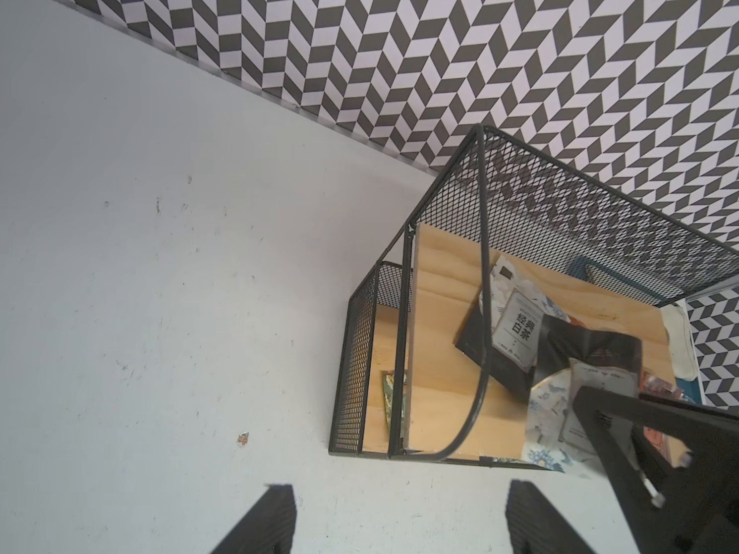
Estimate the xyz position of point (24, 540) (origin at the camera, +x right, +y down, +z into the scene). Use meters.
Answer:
(-0.249, 0.177, 0.235)

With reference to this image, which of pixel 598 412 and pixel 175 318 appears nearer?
pixel 598 412

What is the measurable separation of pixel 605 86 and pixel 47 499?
66.1cm

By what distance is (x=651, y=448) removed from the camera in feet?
0.575

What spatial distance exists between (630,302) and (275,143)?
0.430 m

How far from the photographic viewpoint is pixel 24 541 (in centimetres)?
23.5

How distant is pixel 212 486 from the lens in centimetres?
28.5

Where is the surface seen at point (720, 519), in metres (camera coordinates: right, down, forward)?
(0.124, 0.080, 0.109)

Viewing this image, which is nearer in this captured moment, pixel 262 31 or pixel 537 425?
pixel 537 425

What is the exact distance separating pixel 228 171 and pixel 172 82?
0.117 meters

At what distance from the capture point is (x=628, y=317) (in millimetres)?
321

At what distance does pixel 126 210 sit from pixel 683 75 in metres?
0.618

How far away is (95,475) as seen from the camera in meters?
0.260

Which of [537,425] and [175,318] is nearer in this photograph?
[537,425]

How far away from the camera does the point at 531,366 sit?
246 millimetres

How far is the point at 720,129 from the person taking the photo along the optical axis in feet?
1.400

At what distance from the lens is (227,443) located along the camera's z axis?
0.299 meters
